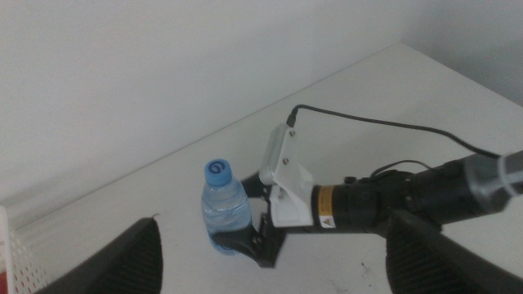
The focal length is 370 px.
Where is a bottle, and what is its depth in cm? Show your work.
Location: (225, 207)
Edge pixels: (201, 200), (243, 190)
Apparent span = sqrt((243 - 201)^2 + (200 - 190)^2) = 43 px
True span ≈ 5.2 cm
Distance from the camera = focal length * true span / apparent span = 370 * 5.2 / 43 = 44.7 cm
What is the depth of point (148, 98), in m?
0.585
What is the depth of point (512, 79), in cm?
84.1
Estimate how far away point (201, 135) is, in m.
0.701
